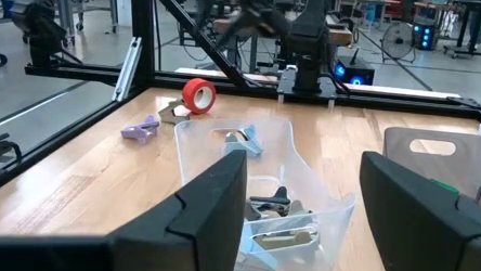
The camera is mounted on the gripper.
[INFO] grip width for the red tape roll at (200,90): 0.063 meters.
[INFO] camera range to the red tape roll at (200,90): 0.688 meters.
